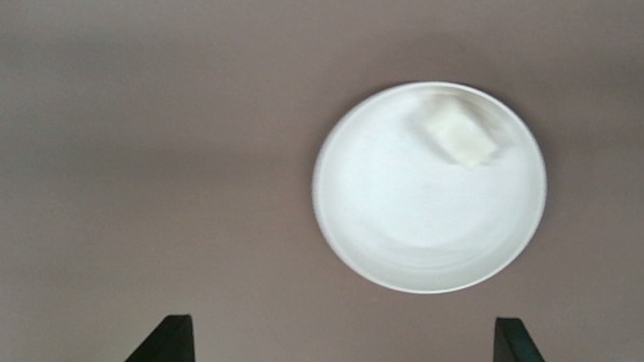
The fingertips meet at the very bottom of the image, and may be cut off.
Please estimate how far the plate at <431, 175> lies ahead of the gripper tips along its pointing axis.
around 11.7 inches
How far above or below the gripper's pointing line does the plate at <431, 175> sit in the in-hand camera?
up by 0.7 inches
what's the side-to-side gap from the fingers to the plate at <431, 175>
right by 2.4 inches
